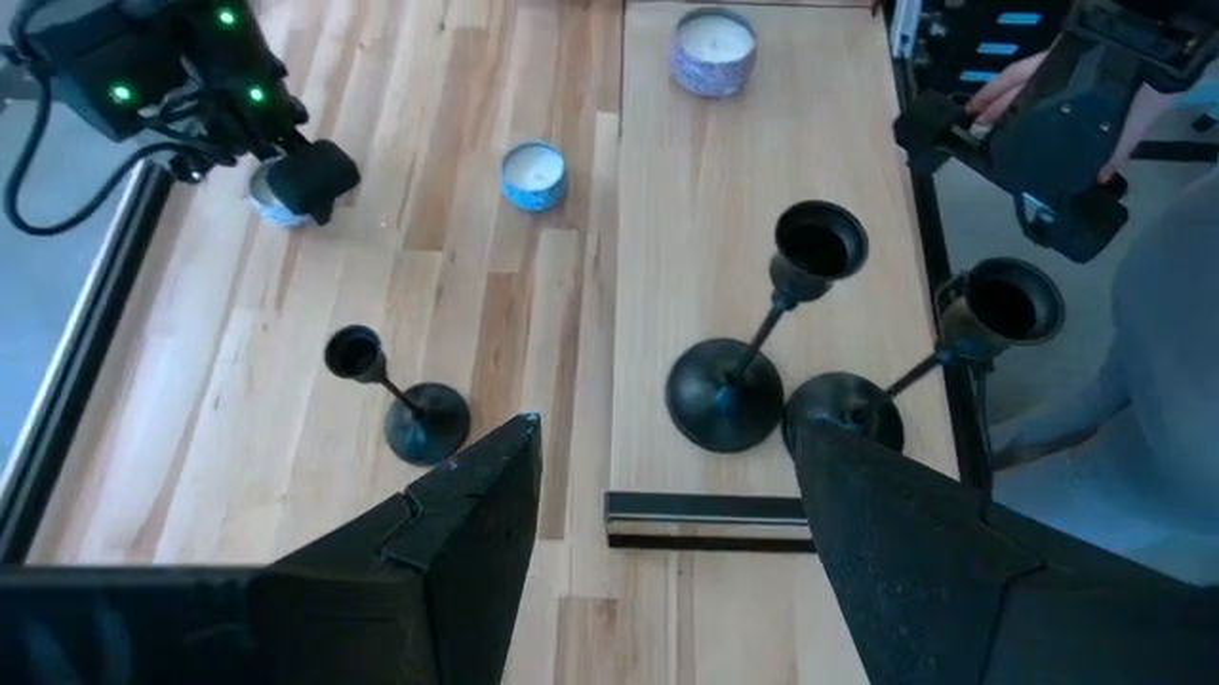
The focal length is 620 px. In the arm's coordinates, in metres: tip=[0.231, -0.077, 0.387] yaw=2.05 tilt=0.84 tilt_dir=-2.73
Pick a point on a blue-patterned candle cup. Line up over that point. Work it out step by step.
Blue-patterned candle cup: at (713, 50)
Spot straight below the gripper: (595, 620)
Gap right in the image ≈ 0.074 m
Gap up in the image ≈ 0.357 m
Image right, in the arm's axes = (cos(yaw), sin(yaw)) = (cos(2.05), sin(2.05)) = (-0.461, 0.887)
Image up, in the arm's axes = (-sin(yaw), cos(yaw)) = (-0.887, -0.461)
Move = gap right · image right + gap up · image up = 0.074 · (-0.461, 0.887) + 0.357 · (-0.887, -0.461) = (-0.351, -0.099) m
Goal = tip + move = (0.231, -0.077) + (-0.351, -0.099) = (-0.120, -0.176) m
Distance to move = √((-0.351)² + (-0.099)²) = 0.365 m
Lined up before the move (within 0.02 m)? 0.365 ≥ 0.02, so no
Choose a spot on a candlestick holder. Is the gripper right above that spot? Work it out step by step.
Candlestick holder: at (429, 410)
Spot straight below the gripper: (595, 620)
Gap right in the image ≈ -0.136 m
Gap up in the image ≈ 0.155 m
Image right, in the arm's axes = (cos(yaw), sin(yaw)) = (cos(2.05), sin(2.05)) = (-0.461, 0.887)
Image up, in the arm's axes = (-sin(yaw), cos(yaw)) = (-0.887, -0.461)
Move = gap right · image right + gap up · image up = -0.136 · (-0.461, 0.887) + 0.155 · (-0.887, -0.461) = (-0.075, -0.192) m
Goal = tip + move = (0.231, -0.077) + (-0.075, -0.192) = (0.156, -0.269) m
Distance to move = √((-0.075)² + (-0.192)²) = 0.206 m
Lined up (within 0.02 m)? 0.206 ≥ 0.02, so no
